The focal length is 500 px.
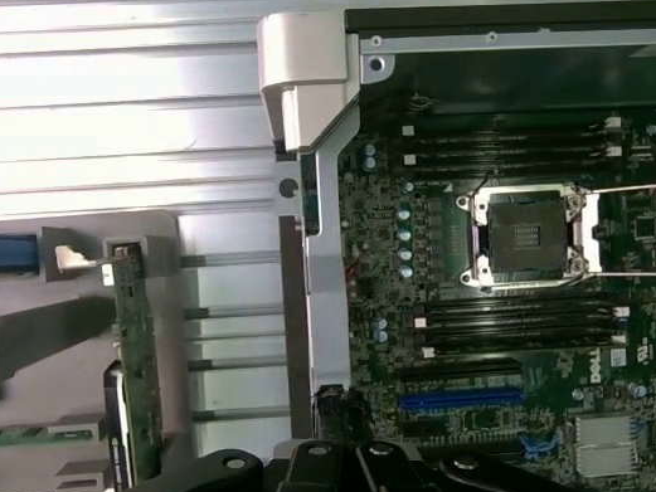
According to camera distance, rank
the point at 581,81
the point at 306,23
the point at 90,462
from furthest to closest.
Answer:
the point at 90,462 → the point at 581,81 → the point at 306,23

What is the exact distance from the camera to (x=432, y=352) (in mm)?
344

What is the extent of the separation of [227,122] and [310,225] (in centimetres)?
18.4

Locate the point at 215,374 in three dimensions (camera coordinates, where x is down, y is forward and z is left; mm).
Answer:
(99, 376, 86)

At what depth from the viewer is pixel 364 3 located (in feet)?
1.240

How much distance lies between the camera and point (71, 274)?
35.5cm

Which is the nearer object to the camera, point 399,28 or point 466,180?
point 399,28

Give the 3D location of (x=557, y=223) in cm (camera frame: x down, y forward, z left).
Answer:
(-1.6, 36.5, -16.8)

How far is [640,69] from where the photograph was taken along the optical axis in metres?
0.279

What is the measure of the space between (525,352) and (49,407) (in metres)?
0.358

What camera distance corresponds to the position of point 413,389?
0.363m

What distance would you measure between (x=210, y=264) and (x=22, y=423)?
0.184 m

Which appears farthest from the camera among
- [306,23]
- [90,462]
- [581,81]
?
[90,462]

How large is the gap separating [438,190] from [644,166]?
0.155 m

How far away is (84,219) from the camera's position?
36.6cm

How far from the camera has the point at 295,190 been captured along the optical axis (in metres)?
0.225

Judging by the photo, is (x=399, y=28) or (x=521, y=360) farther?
(x=521, y=360)

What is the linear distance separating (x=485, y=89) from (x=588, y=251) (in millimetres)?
145

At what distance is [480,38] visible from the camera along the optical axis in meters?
0.215

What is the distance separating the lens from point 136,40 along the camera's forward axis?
14.59 inches

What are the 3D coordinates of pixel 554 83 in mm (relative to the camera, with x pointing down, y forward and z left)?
(-96, 298, -134)

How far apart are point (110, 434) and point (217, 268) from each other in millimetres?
137

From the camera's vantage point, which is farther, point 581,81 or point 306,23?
point 581,81
